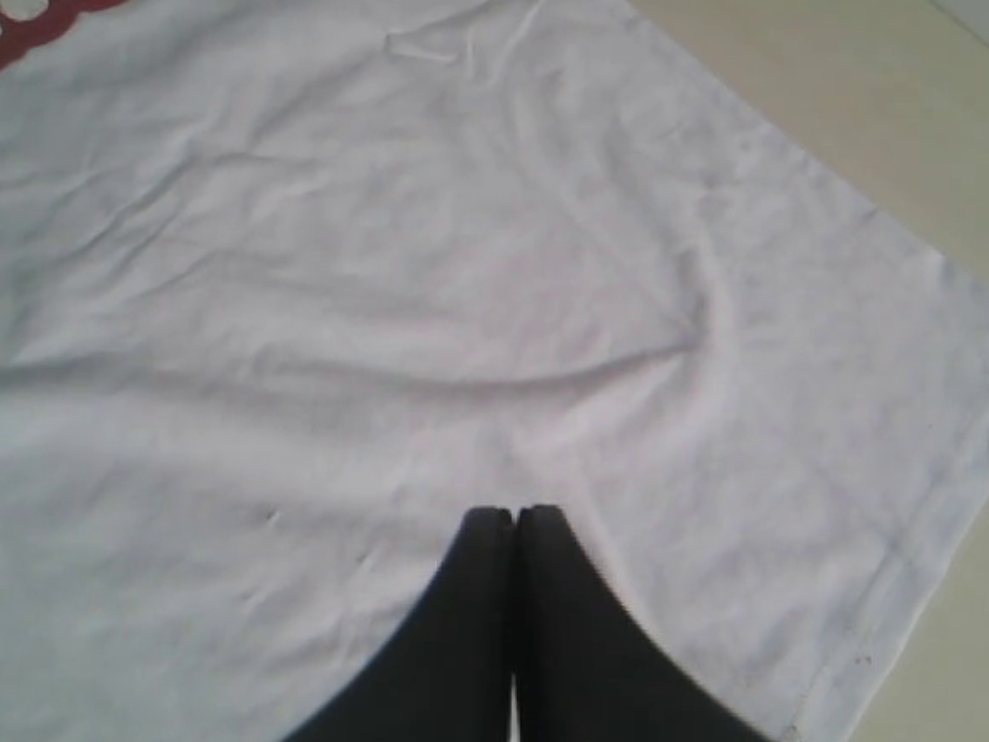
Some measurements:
[INFO] the fuzzy logo lateral displacement: 7.1 inches to the left
[INFO] tool tip to the fuzzy logo along axis: 9.5 inches
